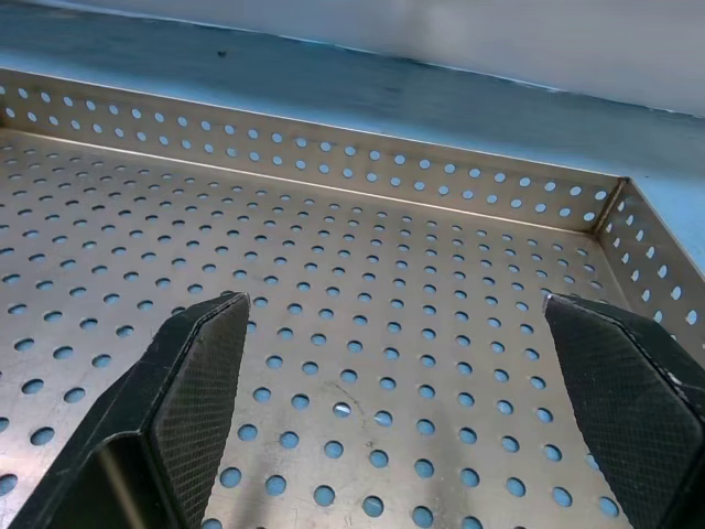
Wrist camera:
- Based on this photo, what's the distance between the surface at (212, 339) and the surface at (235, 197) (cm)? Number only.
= 20.1
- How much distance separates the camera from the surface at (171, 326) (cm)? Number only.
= 7.7
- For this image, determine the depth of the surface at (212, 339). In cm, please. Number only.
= 7.8
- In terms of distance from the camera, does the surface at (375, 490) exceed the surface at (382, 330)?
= nope
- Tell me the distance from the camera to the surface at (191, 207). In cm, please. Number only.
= 25.7
